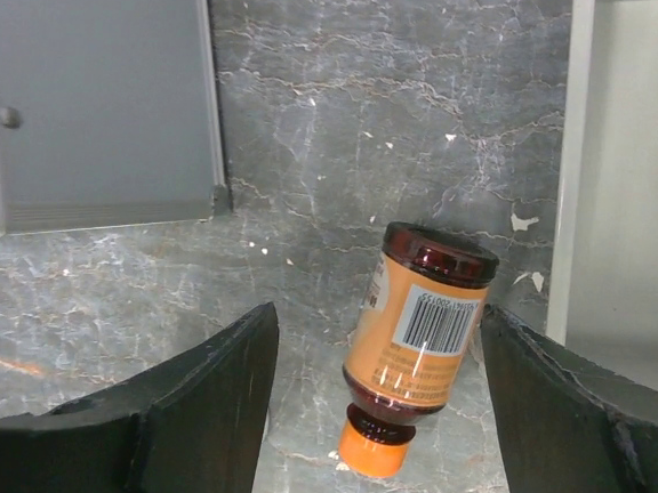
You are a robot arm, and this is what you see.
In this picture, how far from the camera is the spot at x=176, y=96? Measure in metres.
0.211 m
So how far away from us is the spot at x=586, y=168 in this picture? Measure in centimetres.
18.4 cm
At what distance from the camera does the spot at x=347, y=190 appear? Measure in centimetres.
22.2 cm
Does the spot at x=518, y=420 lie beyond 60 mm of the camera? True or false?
true
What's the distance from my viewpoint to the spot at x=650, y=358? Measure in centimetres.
18.3 cm
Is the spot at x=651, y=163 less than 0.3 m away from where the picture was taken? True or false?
true
